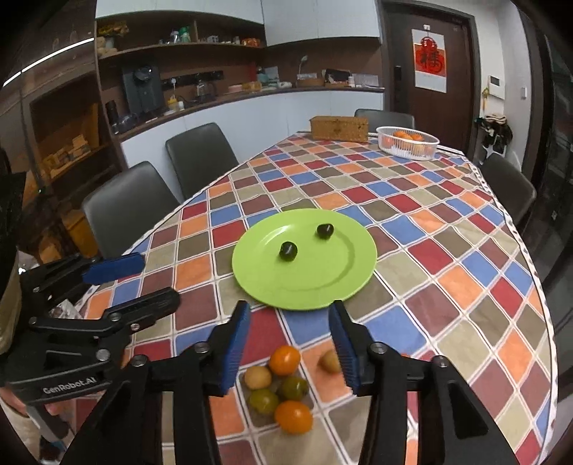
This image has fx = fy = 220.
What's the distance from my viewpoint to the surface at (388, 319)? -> Close to 25 centimeters.
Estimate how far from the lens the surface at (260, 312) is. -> The depth is 28 centimeters.
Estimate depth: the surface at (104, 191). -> The surface at (104, 191) sits about 61 centimeters away.
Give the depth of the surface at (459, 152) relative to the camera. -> The camera is 76 centimeters from the surface at (459, 152).
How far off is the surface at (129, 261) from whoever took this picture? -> 15 centimeters, roughly.
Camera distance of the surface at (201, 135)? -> Depth: 101 centimeters.
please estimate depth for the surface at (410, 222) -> About 39 centimeters from the camera.
